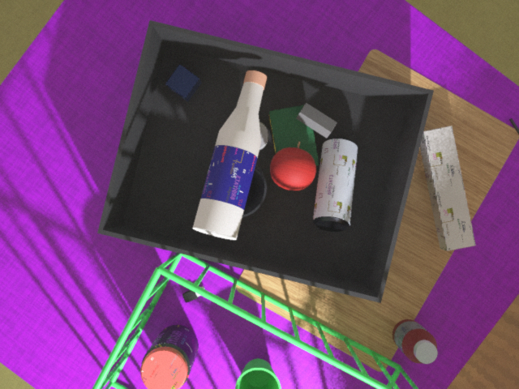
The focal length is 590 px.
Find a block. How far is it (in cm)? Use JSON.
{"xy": [316, 120], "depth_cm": 86.0}
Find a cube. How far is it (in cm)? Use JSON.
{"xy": [183, 83], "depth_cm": 88.3}
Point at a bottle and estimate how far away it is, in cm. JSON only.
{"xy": [415, 341], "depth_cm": 83.8}
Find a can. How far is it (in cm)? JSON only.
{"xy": [335, 185], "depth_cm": 84.4}
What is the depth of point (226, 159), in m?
0.774
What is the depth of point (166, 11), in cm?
92.4
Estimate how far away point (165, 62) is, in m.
0.920
